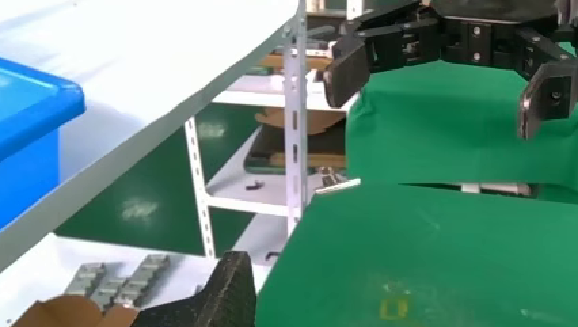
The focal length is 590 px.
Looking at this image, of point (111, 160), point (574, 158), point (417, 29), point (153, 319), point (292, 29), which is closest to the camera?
point (153, 319)

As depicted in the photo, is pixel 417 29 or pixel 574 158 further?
pixel 574 158

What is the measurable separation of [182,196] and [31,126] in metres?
2.08

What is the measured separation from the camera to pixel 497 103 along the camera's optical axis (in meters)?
1.23

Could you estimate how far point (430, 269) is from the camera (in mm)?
701

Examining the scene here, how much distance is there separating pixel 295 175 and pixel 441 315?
297mm

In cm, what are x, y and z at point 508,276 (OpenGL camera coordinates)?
(26.6, -13.6, -67.8)

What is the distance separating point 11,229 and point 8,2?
1.218ft

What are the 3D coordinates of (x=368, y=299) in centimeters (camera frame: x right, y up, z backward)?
(9.1, -15.5, -66.1)

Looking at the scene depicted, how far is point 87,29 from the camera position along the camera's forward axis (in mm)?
598

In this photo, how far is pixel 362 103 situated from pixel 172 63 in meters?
0.81

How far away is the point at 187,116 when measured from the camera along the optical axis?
50.7cm

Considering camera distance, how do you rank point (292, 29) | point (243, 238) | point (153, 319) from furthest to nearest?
point (243, 238)
point (292, 29)
point (153, 319)

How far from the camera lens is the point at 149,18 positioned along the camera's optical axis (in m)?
0.64

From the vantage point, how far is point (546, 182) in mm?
1297

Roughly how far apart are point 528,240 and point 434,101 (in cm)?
57.9

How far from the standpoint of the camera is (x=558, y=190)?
1.29 metres

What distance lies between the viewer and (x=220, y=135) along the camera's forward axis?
277.5cm

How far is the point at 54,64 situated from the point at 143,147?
0.13 m

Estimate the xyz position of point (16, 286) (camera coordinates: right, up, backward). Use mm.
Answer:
(-336, -158, -800)

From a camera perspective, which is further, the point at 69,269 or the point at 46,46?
the point at 69,269

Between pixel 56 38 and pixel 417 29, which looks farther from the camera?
pixel 56 38

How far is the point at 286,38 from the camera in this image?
0.73 metres
